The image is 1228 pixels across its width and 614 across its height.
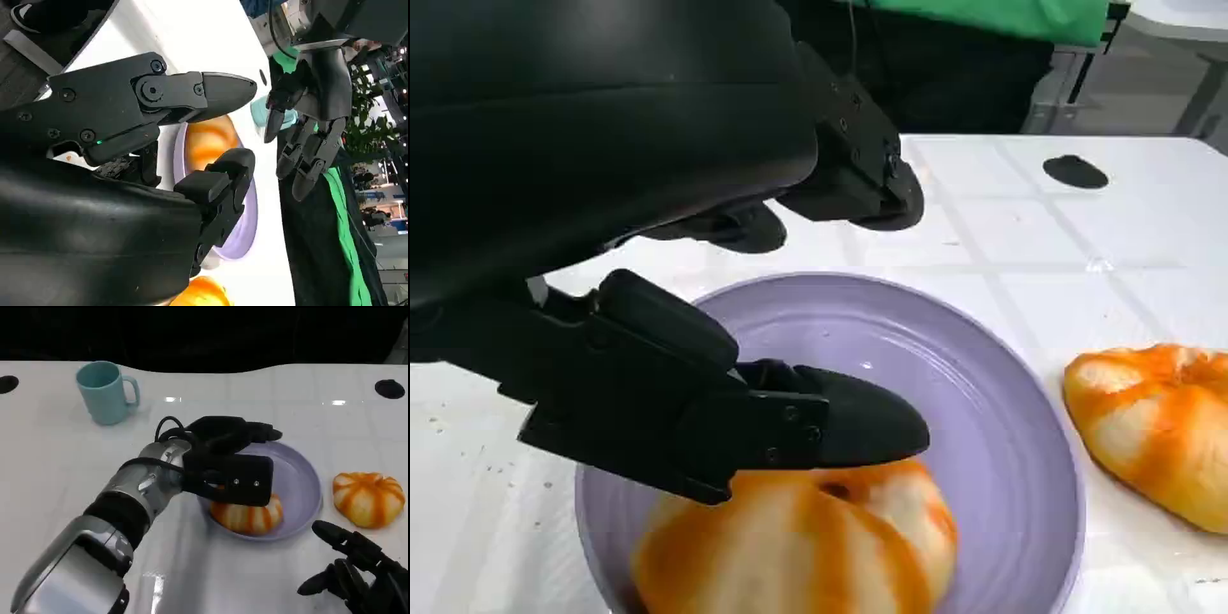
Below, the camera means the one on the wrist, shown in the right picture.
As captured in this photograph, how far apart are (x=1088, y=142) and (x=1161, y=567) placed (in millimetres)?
437

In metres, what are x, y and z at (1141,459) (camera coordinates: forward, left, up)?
(0.206, -0.130, -0.062)

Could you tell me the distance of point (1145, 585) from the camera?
0.192 m

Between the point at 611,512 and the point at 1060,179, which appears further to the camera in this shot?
the point at 1060,179

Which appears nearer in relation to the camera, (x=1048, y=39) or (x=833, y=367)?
(x=833, y=367)

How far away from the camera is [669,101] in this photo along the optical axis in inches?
2.49

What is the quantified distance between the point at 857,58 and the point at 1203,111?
61.2 cm

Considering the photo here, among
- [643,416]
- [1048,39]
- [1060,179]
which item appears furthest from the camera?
[1048,39]

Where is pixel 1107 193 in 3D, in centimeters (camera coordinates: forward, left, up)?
(43.3, -24.4, 10.0)

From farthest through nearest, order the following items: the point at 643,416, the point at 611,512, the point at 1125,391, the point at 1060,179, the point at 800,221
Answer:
the point at 1060,179
the point at 800,221
the point at 1125,391
the point at 611,512
the point at 643,416

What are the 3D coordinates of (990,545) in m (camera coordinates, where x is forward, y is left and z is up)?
(0.194, -0.064, -0.092)

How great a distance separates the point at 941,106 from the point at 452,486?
2.161ft

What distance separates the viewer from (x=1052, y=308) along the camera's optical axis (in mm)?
315

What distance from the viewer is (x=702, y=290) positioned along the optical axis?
0.302 metres

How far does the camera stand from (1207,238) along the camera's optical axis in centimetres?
39.1

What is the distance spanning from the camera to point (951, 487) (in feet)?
0.701

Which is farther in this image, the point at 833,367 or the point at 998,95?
the point at 998,95

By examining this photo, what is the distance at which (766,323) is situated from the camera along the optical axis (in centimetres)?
25.9

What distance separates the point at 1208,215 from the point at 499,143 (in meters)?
0.517

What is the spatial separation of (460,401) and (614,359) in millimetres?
203

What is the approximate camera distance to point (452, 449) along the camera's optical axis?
0.704ft

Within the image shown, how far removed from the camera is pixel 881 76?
63.0 centimetres

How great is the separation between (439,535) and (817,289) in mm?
189
